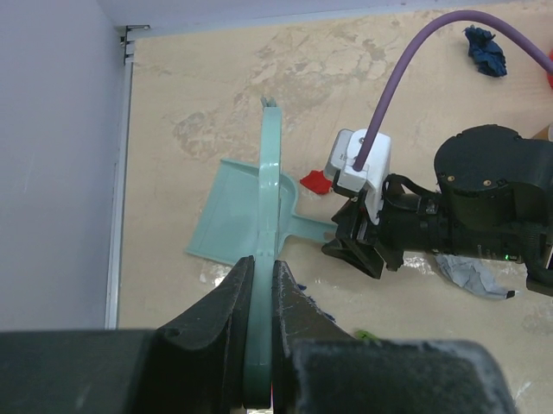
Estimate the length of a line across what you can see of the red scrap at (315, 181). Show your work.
Actual span ≈ 3.7 cm
Edges: (308, 174), (327, 192)
Span in the image = √((327 − 308)² + (192 − 174)²) = 26 px
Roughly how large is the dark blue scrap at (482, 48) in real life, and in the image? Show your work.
Actual span ≈ 8.7 cm
Edges: (471, 26), (497, 76)
Span in the image = √((497 − 471)² + (76 − 26)²) = 56 px
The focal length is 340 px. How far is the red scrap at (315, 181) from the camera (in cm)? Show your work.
Depth = focal length × actual span / span in the image = 340 × 3.7 / 26 = 48.4 cm
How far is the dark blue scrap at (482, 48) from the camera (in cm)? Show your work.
Depth = focal length × actual span / span in the image = 340 × 8.7 / 56 = 52.8 cm
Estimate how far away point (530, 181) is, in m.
0.20
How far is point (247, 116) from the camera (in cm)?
51.6
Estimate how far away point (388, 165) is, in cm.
29.9
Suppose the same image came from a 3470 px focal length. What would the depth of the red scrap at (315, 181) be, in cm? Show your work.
Depth = focal length × actual span / span in the image = 3470 × 3.7 / 26 = 493.8 cm
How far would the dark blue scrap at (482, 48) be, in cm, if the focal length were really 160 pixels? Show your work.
Depth = focal length × actual span / span in the image = 160 × 8.7 / 56 = 24.9 cm
